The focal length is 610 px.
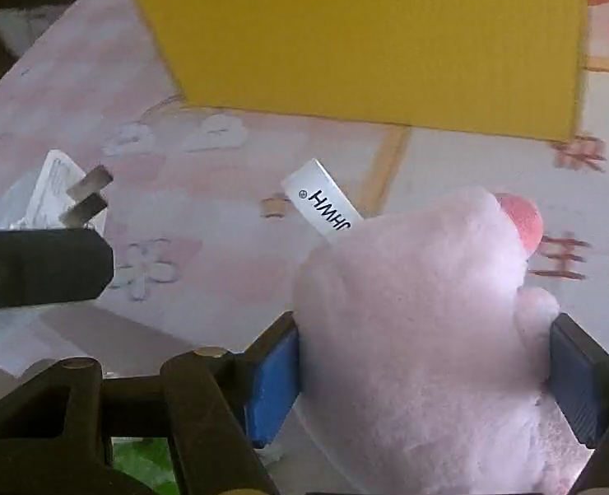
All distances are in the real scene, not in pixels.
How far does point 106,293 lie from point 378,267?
9.00 inches

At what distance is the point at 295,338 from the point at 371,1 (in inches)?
7.60

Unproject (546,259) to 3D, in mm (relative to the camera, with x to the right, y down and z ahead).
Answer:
(107, 6, 260)

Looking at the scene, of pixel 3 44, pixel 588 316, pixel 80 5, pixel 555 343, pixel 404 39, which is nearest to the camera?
pixel 555 343

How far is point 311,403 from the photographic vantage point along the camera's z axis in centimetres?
12.7

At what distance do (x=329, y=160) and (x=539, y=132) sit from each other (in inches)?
4.42

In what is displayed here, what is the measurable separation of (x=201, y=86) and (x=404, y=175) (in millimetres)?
144

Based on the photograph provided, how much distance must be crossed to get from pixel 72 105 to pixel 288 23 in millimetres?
215

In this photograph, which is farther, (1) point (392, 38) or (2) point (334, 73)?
(2) point (334, 73)

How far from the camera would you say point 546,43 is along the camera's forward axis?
0.806 ft

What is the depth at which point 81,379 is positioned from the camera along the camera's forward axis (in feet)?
0.30

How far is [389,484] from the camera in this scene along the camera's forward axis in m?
0.12

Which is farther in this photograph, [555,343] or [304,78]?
[304,78]

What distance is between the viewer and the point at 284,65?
324mm

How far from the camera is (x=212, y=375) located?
0.320 ft

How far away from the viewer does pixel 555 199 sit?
0.28 m

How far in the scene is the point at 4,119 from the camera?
1.481 feet

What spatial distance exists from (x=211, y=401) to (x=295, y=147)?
10.53 inches

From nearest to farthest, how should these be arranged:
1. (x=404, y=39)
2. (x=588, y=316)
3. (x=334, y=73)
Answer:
(x=588, y=316)
(x=404, y=39)
(x=334, y=73)

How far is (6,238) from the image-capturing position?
132mm

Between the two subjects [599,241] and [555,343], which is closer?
[555,343]

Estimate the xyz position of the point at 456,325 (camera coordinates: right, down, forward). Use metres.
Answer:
(0.030, 0.016, 0.119)

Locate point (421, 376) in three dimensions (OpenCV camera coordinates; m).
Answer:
(0.022, 0.026, 0.117)
